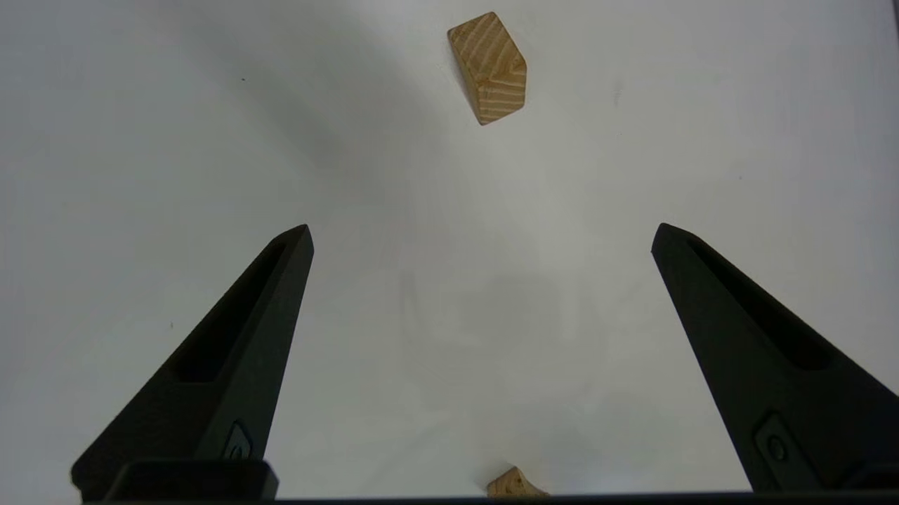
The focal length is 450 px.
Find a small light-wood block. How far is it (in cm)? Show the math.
Pixel: (485, 50)
Edges: (463, 76), (522, 56)
Apparent span = sqrt((522 - 463)^2 + (76 - 56)^2) = 62 px
True span ≈ 2.8 cm
Distance from the camera = focal length * true span / apparent span = 450 * 2.8 / 62 = 20.3 cm
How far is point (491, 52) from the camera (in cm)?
20.6
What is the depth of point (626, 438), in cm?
37.4
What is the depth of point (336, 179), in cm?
23.1
